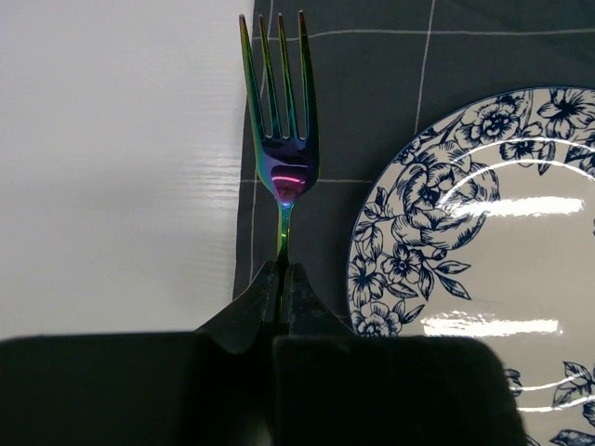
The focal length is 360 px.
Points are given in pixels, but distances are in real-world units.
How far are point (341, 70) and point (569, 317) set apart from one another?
0.201 m

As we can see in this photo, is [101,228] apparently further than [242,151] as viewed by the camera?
Yes

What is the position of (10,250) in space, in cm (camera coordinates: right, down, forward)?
(-21.0, 1.6, 26.1)

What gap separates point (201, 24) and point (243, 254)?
15.0 centimetres

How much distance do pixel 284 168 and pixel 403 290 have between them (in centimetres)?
12.9

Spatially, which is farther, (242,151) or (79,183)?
(79,183)

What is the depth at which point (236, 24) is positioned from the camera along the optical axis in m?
0.229

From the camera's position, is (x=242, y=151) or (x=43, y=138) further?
(x=43, y=138)

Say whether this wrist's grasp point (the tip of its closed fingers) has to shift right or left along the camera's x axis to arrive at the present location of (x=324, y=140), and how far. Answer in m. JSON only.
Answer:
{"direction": "right", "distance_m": 0.021}

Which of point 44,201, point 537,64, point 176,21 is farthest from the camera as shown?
point 44,201

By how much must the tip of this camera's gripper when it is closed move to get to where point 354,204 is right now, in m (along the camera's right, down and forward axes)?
(0.039, -0.031, 0.074)

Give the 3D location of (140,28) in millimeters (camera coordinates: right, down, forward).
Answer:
(-105, -132, 237)

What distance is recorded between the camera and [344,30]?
0.213m

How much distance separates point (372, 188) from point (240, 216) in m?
0.084

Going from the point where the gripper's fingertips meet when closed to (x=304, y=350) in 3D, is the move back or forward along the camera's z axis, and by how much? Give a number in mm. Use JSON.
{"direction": "back", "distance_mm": 117}

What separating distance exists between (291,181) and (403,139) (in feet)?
0.363

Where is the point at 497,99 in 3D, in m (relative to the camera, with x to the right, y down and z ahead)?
(0.108, -0.070, 0.196)

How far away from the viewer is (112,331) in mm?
257

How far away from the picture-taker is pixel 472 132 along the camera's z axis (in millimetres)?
206

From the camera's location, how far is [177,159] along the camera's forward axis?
0.790 feet

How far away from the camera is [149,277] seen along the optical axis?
250 millimetres

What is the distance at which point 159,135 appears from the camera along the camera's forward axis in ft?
0.791

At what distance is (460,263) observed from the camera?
0.219 m

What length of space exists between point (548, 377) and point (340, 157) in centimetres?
18.5

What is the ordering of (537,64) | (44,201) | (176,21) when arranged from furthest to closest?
1. (44,201)
2. (176,21)
3. (537,64)

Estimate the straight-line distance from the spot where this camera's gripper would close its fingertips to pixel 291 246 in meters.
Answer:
0.081

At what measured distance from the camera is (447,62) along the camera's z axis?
0.685ft
